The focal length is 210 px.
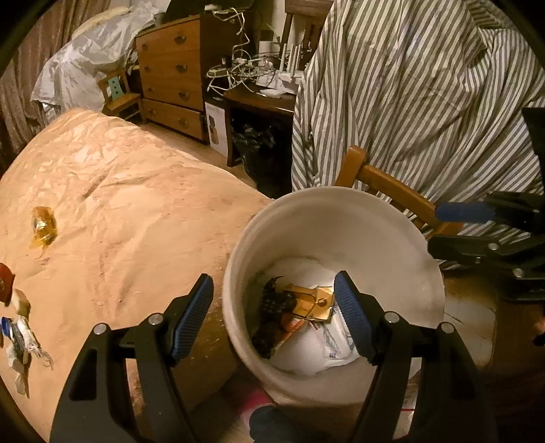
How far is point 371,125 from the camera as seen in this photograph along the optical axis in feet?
1.816

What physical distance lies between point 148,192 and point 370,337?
309mm

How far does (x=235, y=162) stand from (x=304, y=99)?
22.94 inches

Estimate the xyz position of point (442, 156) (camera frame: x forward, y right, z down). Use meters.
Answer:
(0.478, 0.540, -0.222)

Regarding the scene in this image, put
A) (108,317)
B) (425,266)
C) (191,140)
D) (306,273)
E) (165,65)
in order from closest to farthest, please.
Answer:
(108,317) → (425,266) → (306,273) → (165,65) → (191,140)

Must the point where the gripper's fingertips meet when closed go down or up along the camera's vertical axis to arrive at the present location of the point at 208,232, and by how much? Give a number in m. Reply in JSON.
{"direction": "up", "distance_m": 0.026}

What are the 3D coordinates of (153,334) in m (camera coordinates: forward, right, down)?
(0.062, -0.047, 0.042)

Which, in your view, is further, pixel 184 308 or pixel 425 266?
pixel 425 266

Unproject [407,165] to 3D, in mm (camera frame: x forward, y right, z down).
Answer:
(592, 456, -207)

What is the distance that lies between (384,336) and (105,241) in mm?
305

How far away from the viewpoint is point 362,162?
0.348 metres

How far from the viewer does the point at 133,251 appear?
20.9 cm

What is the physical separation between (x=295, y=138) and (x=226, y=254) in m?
0.632

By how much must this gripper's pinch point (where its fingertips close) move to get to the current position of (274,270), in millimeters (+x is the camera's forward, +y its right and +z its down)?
(232, 0, 45)

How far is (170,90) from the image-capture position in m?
1.008

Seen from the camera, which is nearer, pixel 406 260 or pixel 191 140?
pixel 406 260

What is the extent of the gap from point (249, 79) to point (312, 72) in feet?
1.260

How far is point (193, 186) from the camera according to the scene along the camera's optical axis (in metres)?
0.280

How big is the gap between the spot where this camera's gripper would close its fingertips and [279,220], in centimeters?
12.5

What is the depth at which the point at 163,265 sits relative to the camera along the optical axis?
0.207 m

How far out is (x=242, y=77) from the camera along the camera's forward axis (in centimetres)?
78.9

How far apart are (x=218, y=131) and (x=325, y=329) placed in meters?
1.123

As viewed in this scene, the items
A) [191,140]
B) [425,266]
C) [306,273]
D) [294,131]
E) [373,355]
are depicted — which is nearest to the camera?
[373,355]

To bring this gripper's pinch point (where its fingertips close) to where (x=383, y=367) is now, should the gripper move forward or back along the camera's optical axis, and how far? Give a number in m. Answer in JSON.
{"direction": "back", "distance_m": 0.080}

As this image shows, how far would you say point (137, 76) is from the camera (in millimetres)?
1070

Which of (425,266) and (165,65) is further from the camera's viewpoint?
(165,65)

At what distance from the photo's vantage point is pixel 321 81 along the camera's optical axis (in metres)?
0.572
